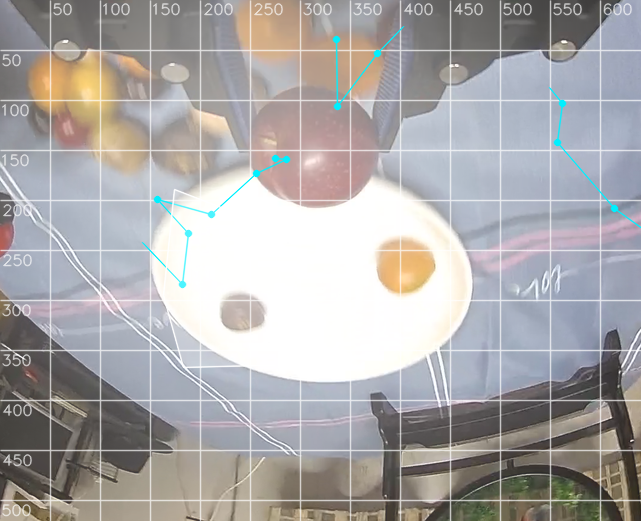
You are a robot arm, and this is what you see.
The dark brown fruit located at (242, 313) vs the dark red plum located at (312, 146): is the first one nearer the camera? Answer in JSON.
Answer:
{"answer": false}
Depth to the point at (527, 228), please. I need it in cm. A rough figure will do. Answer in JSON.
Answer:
{"answer_cm": 26}
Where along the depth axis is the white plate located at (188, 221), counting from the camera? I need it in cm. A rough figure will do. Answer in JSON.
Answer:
{"answer_cm": 26}
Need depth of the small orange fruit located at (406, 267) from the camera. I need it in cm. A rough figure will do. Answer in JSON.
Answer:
{"answer_cm": 26}
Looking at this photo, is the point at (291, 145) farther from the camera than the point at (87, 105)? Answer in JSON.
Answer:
{"answer": false}
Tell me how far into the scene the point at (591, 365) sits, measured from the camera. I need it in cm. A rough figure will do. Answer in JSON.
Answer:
{"answer_cm": 42}
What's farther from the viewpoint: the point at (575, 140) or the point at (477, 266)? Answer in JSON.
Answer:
{"answer": "point at (477, 266)"}
